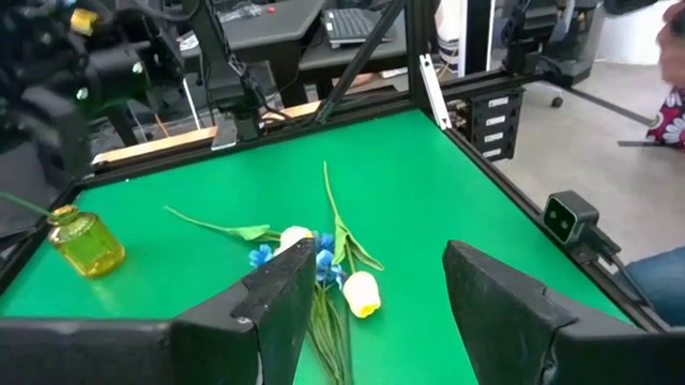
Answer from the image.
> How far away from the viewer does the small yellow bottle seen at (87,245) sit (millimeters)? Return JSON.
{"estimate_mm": 472}
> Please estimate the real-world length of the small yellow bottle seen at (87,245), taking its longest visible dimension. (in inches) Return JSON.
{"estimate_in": 4.3}
